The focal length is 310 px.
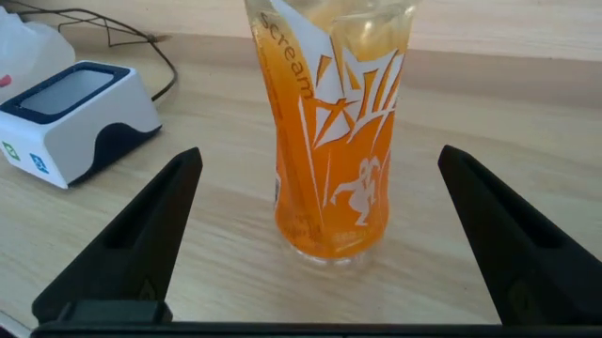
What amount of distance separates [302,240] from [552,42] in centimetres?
44.4

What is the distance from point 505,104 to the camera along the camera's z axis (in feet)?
1.123

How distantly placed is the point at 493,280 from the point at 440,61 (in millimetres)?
416

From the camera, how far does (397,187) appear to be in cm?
25.3

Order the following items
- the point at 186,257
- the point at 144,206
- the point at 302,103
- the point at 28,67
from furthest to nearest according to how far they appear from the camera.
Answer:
the point at 28,67
the point at 186,257
the point at 302,103
the point at 144,206

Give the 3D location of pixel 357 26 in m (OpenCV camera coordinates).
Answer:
(0.020, -0.048, 0.105)

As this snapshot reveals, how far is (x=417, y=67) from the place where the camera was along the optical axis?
16.95 inches

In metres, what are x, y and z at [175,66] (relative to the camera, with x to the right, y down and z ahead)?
(-0.206, -0.171, 0.520)

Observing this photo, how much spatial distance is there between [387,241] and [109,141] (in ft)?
0.860

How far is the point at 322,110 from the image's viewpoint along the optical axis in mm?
122

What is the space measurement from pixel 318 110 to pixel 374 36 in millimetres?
33

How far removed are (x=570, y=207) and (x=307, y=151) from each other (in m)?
0.219

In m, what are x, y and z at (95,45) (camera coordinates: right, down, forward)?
(-0.433, -0.262, 0.662)

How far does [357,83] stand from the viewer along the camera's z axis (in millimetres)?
117

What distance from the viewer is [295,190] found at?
0.512 feet

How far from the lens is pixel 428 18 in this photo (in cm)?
43.7

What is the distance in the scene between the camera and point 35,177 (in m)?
0.296

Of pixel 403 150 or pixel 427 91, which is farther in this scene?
pixel 427 91

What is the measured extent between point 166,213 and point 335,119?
0.072 meters

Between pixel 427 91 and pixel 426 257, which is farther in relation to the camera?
pixel 427 91

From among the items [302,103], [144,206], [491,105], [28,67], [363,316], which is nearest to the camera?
[144,206]

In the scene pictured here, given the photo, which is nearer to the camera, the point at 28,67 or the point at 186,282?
the point at 186,282

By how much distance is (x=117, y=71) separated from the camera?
0.985 ft
